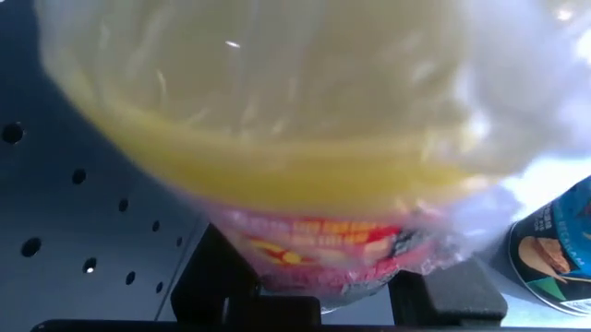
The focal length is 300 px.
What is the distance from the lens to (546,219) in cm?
17.7

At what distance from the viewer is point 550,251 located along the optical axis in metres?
0.171

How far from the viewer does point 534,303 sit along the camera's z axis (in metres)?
0.190

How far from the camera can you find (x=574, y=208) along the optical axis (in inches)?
6.33

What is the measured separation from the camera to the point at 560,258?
16.5 centimetres

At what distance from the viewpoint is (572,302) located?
0.570ft

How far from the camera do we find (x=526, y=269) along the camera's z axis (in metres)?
0.190
